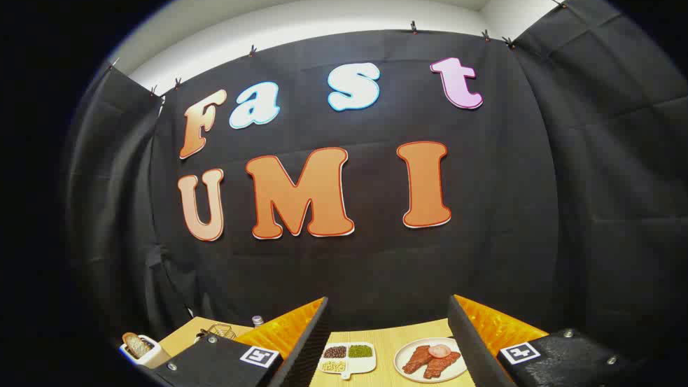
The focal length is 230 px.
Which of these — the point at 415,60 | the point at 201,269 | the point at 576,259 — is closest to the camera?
the point at 576,259

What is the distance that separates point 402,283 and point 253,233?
57.4cm

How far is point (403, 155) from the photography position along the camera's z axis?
0.73 meters

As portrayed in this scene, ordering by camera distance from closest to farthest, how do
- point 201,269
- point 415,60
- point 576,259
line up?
point 576,259 → point 415,60 → point 201,269

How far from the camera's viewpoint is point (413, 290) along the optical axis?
0.69 metres

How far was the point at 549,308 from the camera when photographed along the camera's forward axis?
54.5cm

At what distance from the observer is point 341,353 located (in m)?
0.50

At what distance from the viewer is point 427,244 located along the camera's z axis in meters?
0.70

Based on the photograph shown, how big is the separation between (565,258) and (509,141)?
0.58 m

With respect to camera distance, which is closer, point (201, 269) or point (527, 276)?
point (527, 276)

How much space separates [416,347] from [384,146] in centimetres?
71.9

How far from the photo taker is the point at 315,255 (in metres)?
0.76

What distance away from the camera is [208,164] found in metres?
0.86

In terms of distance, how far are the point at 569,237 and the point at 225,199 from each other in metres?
1.34

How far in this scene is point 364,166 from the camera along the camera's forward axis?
74.4cm

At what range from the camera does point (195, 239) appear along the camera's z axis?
2.878 feet

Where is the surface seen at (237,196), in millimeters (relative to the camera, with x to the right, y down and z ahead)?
(-415, 6, 825)

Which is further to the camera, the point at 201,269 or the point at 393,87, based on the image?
the point at 201,269

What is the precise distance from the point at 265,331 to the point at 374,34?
1.13 metres

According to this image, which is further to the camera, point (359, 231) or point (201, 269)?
point (201, 269)

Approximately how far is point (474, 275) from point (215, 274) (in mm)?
1065

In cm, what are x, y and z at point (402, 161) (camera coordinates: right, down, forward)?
(18.9, -12.3, 72.6)

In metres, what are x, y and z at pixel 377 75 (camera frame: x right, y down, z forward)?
(0.103, -0.517, 0.760)
